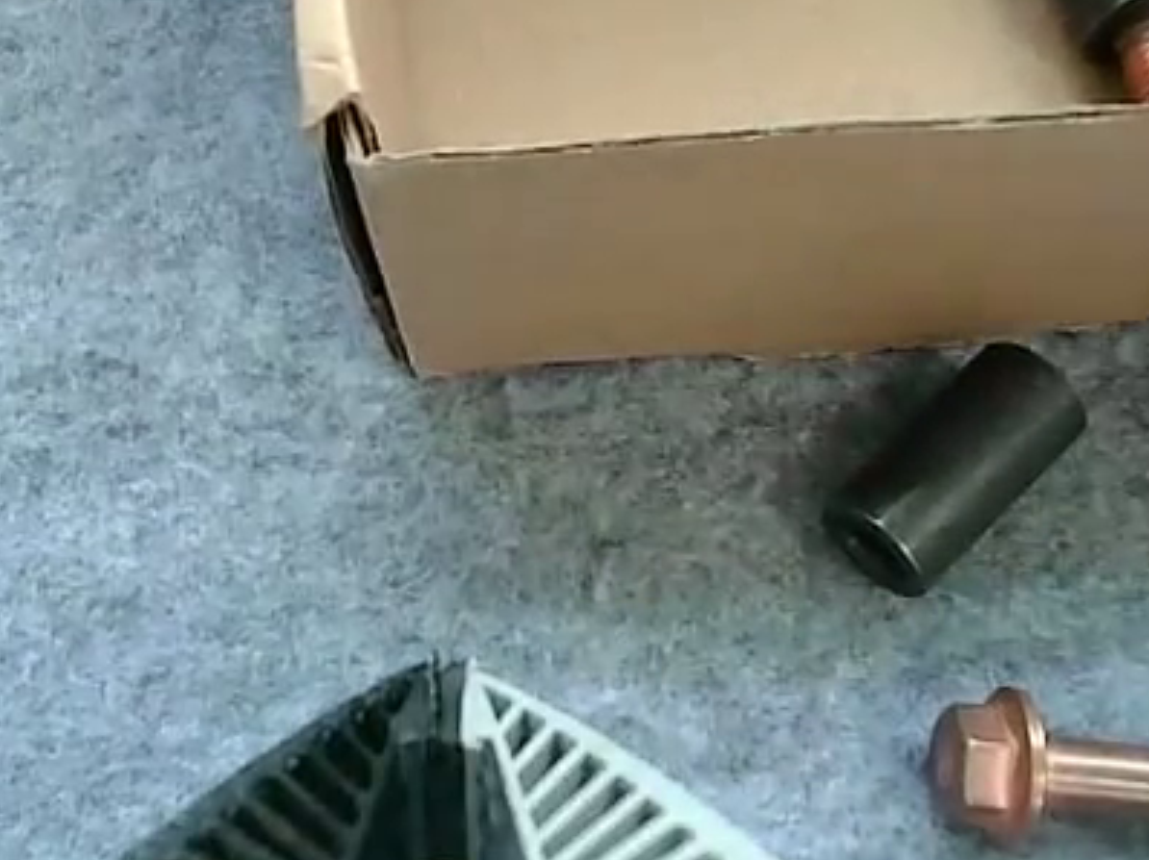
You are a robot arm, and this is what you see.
the loose sleeve @ column 959, row 468 longest dimension ... 3.7 cm
grip width for the loose sleeve @ column 959, row 468 ... 1.7 cm
camera range to the bolt heads @ column 991, row 760 ... 15.9 cm
